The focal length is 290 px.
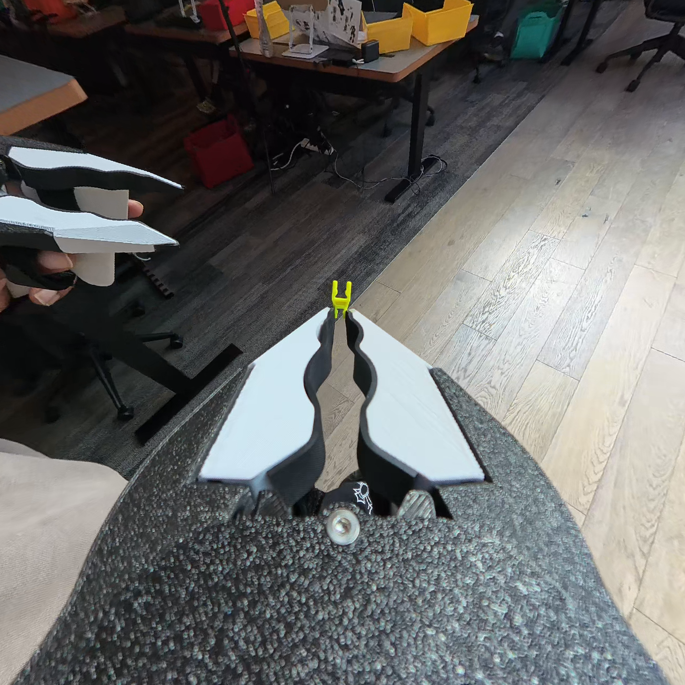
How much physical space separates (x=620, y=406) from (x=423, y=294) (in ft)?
2.903

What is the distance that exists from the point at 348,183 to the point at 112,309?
1.732m

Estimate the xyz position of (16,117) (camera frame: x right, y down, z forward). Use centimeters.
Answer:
(-60.2, -41.6, 53.1)

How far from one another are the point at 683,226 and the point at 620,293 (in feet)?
2.053

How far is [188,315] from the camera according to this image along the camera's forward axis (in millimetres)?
1602

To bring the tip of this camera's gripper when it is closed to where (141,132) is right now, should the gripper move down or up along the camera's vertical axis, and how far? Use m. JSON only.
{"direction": "up", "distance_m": 2.170}

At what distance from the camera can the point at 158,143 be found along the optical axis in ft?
9.196

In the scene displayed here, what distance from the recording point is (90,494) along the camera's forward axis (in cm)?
23.6

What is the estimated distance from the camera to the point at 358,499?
1.326 feet

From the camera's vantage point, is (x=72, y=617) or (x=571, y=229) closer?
(x=72, y=617)

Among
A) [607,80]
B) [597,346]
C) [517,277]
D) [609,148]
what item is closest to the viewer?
[597,346]

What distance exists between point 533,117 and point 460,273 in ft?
5.744

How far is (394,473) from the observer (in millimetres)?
68

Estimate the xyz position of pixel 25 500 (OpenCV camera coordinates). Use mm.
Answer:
(-230, 114, 209)

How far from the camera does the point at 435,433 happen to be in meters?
0.074

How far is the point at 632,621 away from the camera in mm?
796

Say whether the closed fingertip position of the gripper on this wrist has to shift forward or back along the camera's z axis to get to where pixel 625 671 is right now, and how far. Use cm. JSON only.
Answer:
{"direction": "back", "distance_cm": 11.3}

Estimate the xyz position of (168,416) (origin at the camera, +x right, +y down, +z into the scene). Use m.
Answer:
(-0.781, 0.333, 1.288)

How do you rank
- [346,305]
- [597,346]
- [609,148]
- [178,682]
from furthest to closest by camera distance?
[609,148] → [597,346] → [346,305] → [178,682]

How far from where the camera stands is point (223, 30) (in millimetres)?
1707

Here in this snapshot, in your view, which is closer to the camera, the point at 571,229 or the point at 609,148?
the point at 571,229

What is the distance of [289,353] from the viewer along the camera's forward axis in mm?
103

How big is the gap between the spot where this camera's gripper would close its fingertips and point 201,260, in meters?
1.965

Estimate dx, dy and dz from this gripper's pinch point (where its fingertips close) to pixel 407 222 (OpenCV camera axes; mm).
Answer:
(399, -722, 1609)

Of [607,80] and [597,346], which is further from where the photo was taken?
[607,80]

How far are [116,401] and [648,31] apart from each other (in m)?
5.262

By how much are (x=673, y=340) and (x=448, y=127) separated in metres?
2.080
